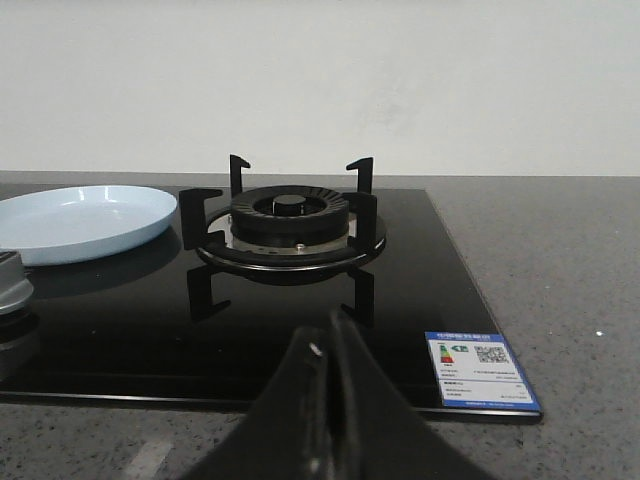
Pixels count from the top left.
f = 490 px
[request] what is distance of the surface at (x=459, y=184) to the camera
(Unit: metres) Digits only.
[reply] 0.671
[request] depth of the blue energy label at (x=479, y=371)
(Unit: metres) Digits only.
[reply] 0.263
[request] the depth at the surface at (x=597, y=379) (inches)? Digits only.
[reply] 10.6
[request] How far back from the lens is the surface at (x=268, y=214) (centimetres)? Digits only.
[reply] 45.6
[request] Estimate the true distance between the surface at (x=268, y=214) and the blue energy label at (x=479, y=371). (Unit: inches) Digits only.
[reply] 9.8
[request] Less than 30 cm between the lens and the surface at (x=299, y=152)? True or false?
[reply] False
